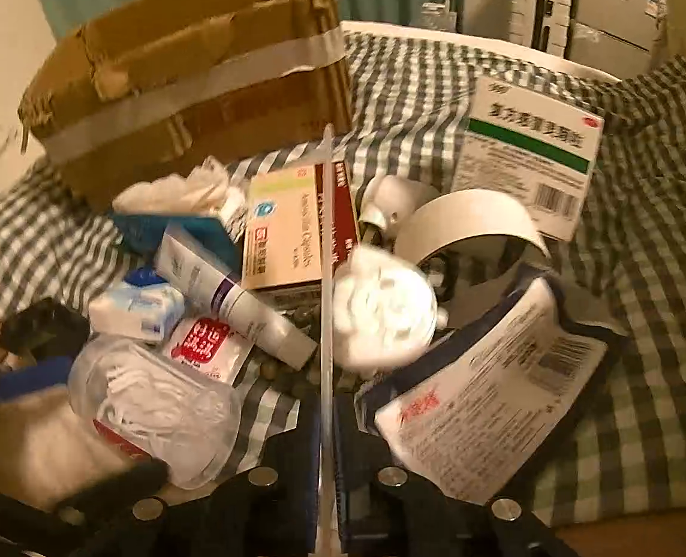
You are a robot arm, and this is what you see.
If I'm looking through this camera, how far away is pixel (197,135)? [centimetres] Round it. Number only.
28
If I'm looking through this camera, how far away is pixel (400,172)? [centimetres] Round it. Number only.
29
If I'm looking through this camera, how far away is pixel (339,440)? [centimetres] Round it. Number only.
9
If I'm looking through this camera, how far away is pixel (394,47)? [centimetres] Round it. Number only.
41
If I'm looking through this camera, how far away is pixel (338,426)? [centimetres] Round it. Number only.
10
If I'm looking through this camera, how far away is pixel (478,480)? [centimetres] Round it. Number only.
13
